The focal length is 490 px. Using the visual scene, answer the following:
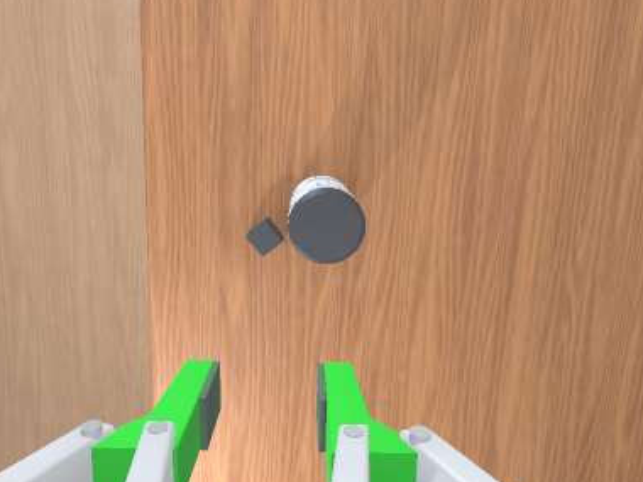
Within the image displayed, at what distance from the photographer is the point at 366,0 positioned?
1.592 ft

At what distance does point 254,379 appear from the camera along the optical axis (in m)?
0.569

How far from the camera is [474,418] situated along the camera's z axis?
59.3 cm

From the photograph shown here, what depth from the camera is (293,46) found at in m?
0.491

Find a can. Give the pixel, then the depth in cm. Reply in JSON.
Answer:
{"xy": [325, 220], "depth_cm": 40.8}

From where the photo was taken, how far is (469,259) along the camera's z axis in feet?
1.802

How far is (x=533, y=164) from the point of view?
53.0cm

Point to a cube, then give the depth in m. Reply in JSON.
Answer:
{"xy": [264, 237], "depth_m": 0.505}

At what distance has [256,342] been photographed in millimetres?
559
